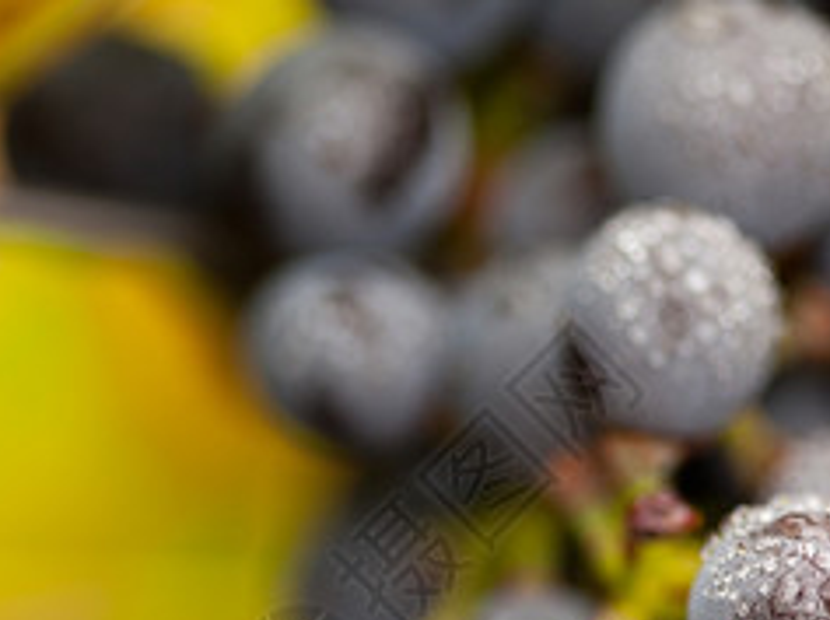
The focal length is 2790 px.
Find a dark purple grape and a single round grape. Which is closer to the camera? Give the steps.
Dark purple grape: at (807, 618), depth ≈ 14.5 cm
Single round grape: at (351, 141), depth ≈ 18.7 cm
Depths: 14.5 < 18.7
Closer to the camera: dark purple grape
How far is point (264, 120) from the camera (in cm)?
19.2
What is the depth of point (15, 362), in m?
0.249
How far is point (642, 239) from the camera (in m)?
0.161
